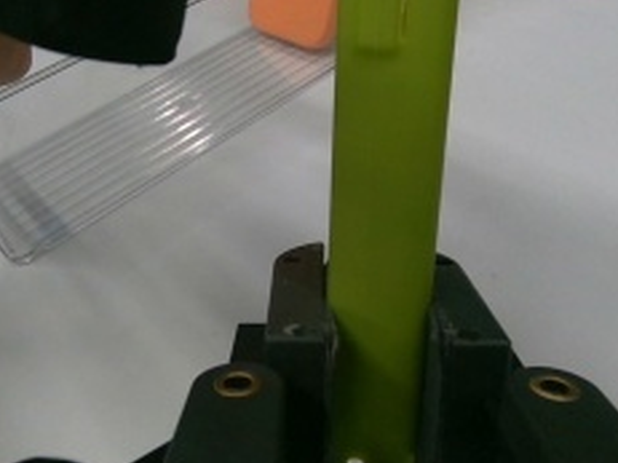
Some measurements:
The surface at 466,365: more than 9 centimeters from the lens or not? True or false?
False
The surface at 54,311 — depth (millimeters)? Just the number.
240
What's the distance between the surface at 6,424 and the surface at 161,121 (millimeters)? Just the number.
185
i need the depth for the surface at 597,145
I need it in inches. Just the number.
10.0
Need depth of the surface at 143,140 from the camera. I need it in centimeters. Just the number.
32.2
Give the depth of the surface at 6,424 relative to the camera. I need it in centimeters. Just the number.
20.5
